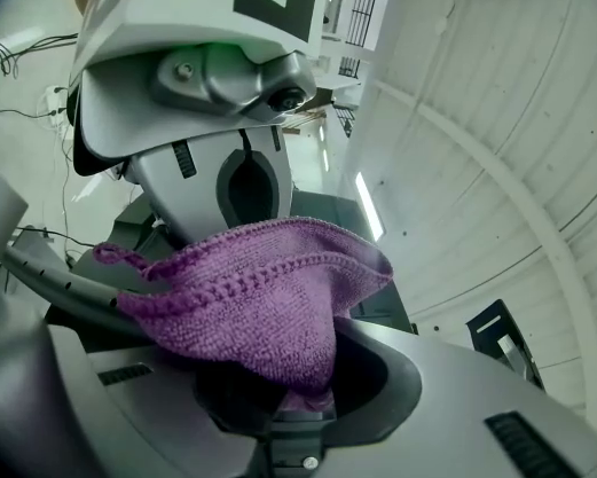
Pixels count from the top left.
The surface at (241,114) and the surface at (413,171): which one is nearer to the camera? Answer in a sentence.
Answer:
Comparing the surface at (241,114) and the surface at (413,171), the smaller distance from the camera belongs to the surface at (241,114).
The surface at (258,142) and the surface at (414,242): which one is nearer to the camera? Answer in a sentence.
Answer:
Comparing the surface at (258,142) and the surface at (414,242), the smaller distance from the camera belongs to the surface at (258,142).
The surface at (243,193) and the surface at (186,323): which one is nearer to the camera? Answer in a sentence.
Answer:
Comparing the surface at (243,193) and the surface at (186,323), the smaller distance from the camera belongs to the surface at (186,323).
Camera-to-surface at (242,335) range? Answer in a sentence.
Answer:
Relative to the camera, the surface at (242,335) sits at a depth of 2.6in.
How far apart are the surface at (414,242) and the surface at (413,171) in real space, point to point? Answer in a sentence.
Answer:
A straight line from the surface at (414,242) to the surface at (413,171) would be 33.6in long.
